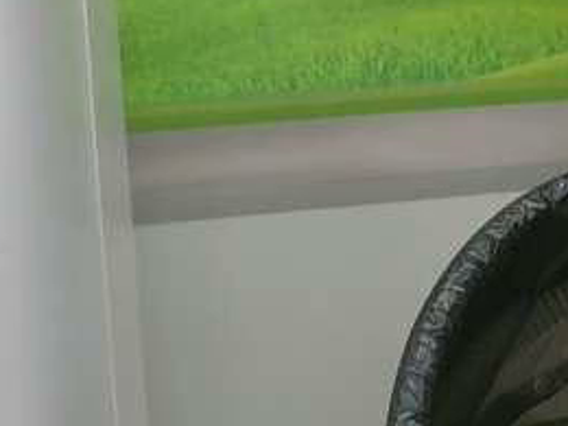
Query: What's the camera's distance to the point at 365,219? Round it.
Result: Somewhere near 31 inches.
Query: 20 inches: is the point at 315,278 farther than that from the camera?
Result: Yes.
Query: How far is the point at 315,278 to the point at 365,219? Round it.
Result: Approximately 3 inches.
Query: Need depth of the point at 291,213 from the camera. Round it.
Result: The depth is 31 inches.
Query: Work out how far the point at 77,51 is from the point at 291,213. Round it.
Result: approx 16 inches
